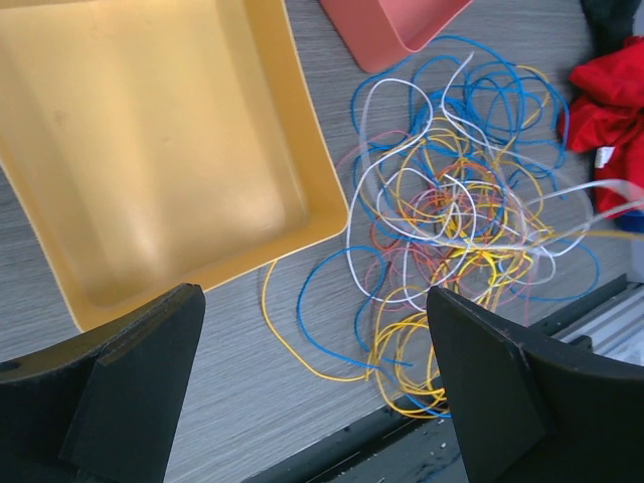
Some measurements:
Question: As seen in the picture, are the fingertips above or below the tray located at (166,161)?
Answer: below

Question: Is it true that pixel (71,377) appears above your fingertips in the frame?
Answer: no

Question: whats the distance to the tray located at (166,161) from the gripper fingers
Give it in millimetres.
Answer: 180 mm

